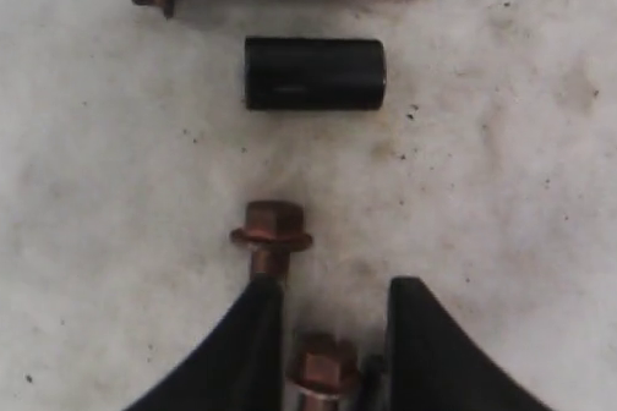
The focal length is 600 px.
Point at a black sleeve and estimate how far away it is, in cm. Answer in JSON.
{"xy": [315, 71], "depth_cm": 14.3}
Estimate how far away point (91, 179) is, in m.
0.153
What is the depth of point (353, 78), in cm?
14.4
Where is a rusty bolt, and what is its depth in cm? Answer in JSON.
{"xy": [322, 368], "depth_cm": 14.6}
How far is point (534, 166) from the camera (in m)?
0.165
